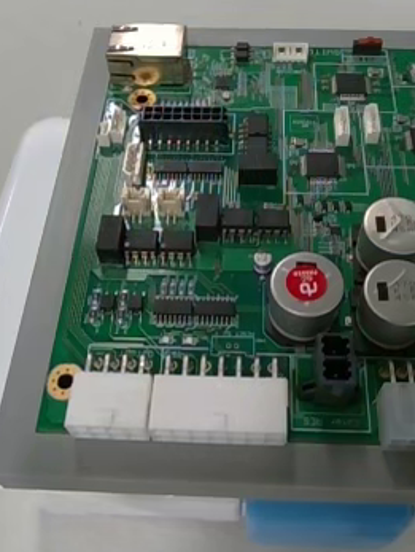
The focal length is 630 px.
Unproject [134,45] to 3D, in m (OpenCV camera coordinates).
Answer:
(-0.024, -0.076, 0.204)

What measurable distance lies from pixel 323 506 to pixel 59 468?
79 mm

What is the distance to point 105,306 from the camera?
166 mm

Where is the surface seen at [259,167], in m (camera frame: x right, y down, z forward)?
(0.015, -0.032, 0.181)

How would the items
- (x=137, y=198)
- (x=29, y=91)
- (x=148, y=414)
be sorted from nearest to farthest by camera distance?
(x=148, y=414) → (x=137, y=198) → (x=29, y=91)

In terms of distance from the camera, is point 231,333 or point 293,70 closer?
point 231,333

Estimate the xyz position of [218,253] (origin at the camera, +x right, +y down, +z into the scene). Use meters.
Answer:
(0.003, -0.006, 0.174)

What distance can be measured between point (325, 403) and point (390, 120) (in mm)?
100

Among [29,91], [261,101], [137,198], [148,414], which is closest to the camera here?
[148,414]

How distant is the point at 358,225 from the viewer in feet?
0.579

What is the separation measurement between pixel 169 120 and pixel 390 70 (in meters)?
0.081

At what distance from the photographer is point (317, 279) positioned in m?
0.150

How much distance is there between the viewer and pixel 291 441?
0.147 meters

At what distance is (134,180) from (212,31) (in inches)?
3.01

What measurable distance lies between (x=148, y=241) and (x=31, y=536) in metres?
0.185

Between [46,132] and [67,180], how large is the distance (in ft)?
0.251

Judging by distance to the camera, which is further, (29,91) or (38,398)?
(29,91)

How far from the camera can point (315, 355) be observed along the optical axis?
0.146 m

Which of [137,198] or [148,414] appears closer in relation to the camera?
[148,414]

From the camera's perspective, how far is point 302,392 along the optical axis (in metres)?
0.149

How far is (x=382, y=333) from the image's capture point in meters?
0.149

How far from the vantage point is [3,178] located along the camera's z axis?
40.5 cm

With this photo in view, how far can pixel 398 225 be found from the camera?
156 millimetres
